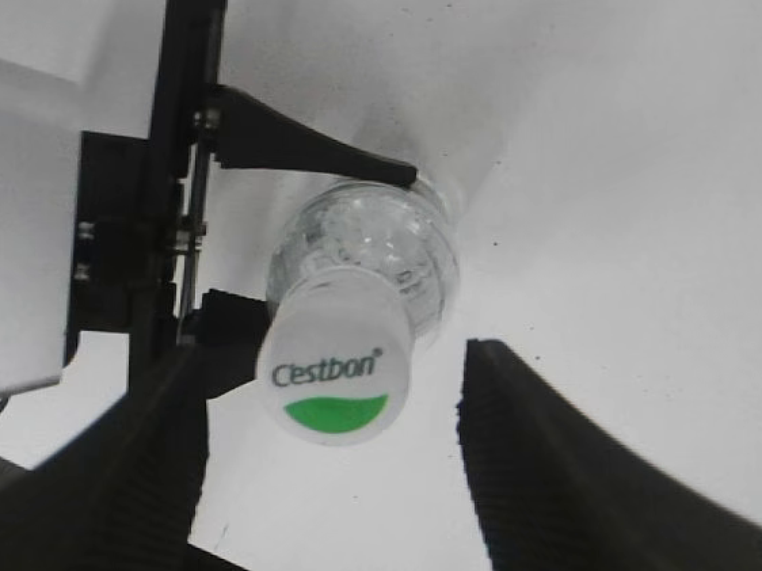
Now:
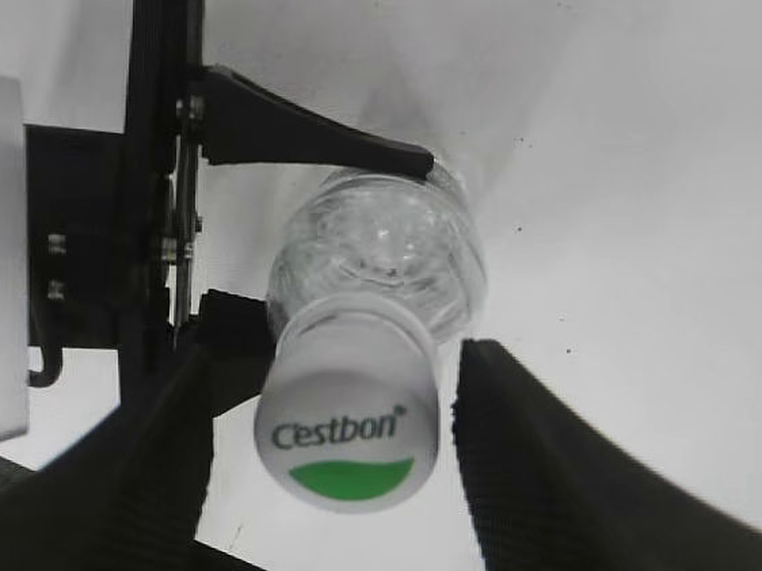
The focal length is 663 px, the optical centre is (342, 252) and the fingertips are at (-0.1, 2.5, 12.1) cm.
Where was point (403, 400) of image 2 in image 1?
[381, 343]
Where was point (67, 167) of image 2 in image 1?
[98, 165]
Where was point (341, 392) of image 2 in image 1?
[331, 336]
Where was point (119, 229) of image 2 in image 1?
[141, 221]
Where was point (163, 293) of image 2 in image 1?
[170, 287]
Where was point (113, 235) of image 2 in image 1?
[135, 225]
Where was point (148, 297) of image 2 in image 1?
[159, 286]
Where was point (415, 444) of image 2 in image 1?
[390, 381]
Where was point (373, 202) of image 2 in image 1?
[362, 204]
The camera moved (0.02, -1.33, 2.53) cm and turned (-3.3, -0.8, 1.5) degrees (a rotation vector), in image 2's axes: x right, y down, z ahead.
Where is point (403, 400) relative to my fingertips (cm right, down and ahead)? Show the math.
Match in image 1: (381, 343)
Lens distortion: small
With the camera's turn undone = (381, 343) rotated by (3.3, 0.8, -1.5) degrees = (392, 303)
Disparity in y = 303 - 400 = -97 px
Pixels from centre = 303 - 252 = 51 px
Depth = (focal length × move down - pixels from centre × move ahead) / disparity = (663 × (-1.33) - 51 × 2.53) / (-97) = (-881.79 - 129.03) / (-97) = -1010.82 / (-97) = 10.4 cm
Right of the camera = (x - centre x) × depth / focal length = (403 - 342) × 10.4 / 663 = 1.0 cm
Down from the camera = (y - centre y) × depth / focal length = (400 - 252) × 10.4 / 663 = 2.3 cm
From the fingertips = (right, down, depth) - fingertips = (1.0, 2.3, 10.4) - (-0.1, 2.5, 12.1) = (1.1, -0.2, -1.7) cm
Between the fingers? yes
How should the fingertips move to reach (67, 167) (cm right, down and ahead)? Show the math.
Match in image 1: (98, 165)
Lens distortion: small
With the camera's turn undone = (98, 165) rotated by (3.3, 0.8, -1.5) degrees = (104, 133)
Disparity in x = 104 - 67 = 37 px
Pixels from centre = 104 - 342 = -238 px
Depth = (focal length × move right - pixels from centre × move ahead) / disparity = (663 × 0.02 - (-238) × 2.53) / 37 = (13.26 - (-602.14)) / 37 = 615.4 / 37 = 16.6 cm
Right of the camera = (x - centre x) × depth / focal length = (67 - 342) × 16.6 / 663 = -6.9 cm
Down from the camera = (y - centre y) × depth / focal length = (167 - 252) × 16.6 / 663 = -2.1 cm
From the fingertips = (right, down, depth) - fingertips = (-6.9, -2.1, 16.6) - (-0.1, 2.5, 12.1) = (-6.8, -4.6, 4.5) cm
Between the fingers? no
